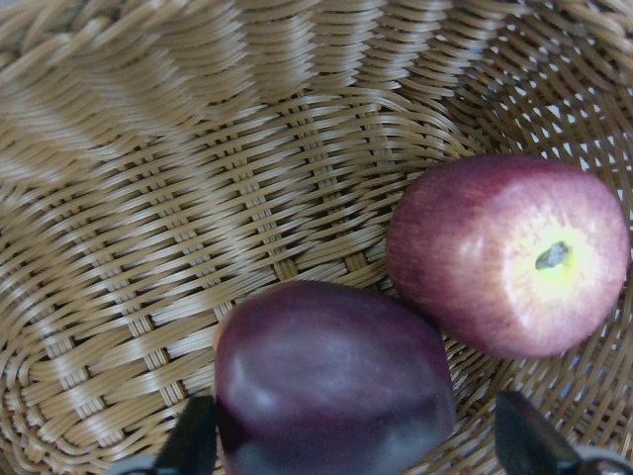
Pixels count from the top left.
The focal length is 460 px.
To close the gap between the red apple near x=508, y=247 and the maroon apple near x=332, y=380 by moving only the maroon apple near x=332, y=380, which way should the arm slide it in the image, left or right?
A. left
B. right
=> B
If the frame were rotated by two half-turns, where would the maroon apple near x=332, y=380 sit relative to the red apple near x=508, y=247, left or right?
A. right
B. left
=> B
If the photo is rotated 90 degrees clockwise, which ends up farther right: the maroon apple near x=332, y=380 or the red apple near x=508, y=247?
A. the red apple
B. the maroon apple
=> A
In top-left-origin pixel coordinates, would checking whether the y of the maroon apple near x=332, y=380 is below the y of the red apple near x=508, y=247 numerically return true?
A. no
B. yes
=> A
